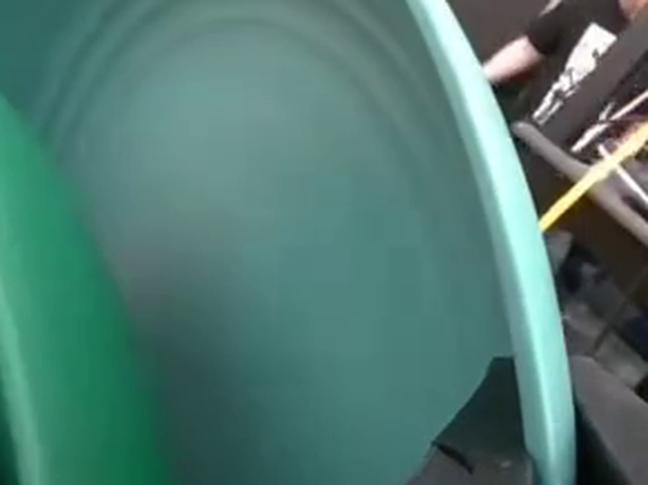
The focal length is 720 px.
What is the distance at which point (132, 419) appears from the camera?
10.7cm

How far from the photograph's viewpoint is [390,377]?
13.5 centimetres

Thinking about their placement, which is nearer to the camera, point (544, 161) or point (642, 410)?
point (642, 410)

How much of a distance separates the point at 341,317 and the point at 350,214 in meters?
0.020

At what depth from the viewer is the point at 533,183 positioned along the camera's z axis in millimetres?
808

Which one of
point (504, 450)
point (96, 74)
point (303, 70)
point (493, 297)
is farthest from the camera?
point (96, 74)

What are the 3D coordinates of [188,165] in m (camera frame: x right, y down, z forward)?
(-0.030, -0.018, 0.177)

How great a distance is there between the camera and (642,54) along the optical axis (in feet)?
2.619

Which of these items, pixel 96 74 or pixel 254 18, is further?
pixel 96 74

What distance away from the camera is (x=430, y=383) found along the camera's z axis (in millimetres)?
126

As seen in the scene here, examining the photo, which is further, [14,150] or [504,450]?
[14,150]

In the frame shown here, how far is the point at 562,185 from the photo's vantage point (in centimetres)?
78.1

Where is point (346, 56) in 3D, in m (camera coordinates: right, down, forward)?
(0.005, -0.036, 0.141)

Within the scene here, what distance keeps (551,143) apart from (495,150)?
30.32 inches

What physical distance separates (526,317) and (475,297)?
40mm

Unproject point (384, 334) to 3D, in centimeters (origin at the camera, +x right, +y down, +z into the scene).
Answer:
(1.2, 1.7, 13.7)

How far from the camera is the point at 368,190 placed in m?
0.139

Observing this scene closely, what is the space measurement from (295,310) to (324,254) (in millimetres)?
14

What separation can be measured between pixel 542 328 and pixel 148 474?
6.0 cm

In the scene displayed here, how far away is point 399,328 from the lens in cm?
13.3

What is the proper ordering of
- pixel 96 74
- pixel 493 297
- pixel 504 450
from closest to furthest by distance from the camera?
pixel 504 450 < pixel 493 297 < pixel 96 74

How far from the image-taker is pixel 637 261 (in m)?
0.761

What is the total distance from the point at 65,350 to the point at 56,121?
0.391 ft
